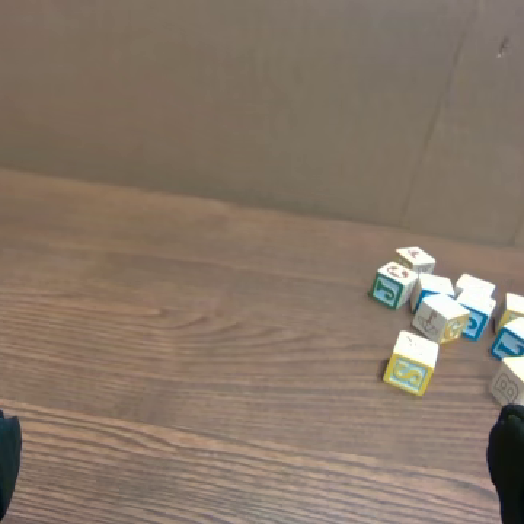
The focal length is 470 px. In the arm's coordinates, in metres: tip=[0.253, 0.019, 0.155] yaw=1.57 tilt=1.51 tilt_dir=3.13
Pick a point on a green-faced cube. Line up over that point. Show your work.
Green-faced cube: at (392, 286)
Spot straight below the gripper: below the image
Error right in the image ≈ 0.165 m
Error up in the image ≈ 0.303 m
Image right, in the arm's axes = (cos(yaw), sin(yaw)) = (cos(1.57), sin(1.57)) = (0.001, 1.000)
Image up, in the arm's axes = (-sin(yaw), cos(yaw)) = (-1.000, 0.001)
Move = error right * image right + error up * image up = 0.165 * (0.001, 1.000) + 0.303 * (-1.000, 0.001) = (-0.303, 0.165) m
Goal = tip + move = (0.253, 0.019) + (-0.303, 0.165) = (-0.050, 0.184) m
Distance to move = sqrt((-0.303)^2 + 0.165^2) = 0.345 m
Already lined up (within 0.02 m)? 0.345 >= 0.02, so no
